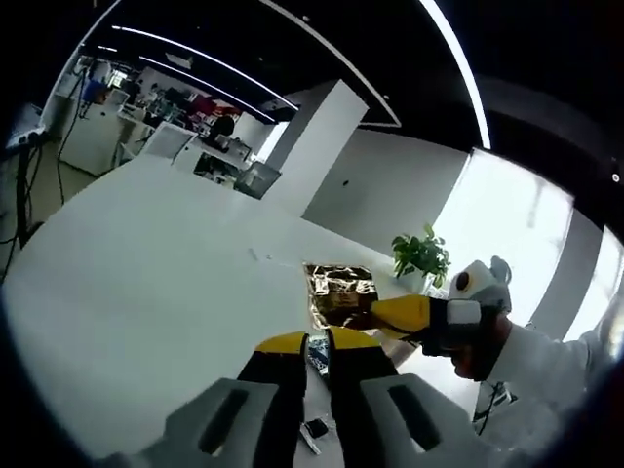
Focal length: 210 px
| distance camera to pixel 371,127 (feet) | 11.7 |
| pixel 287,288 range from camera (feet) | 1.3 |
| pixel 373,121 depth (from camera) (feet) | 11.3 |
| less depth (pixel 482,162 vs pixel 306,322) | pixel 306,322 |
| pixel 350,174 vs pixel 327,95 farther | pixel 350,174 |
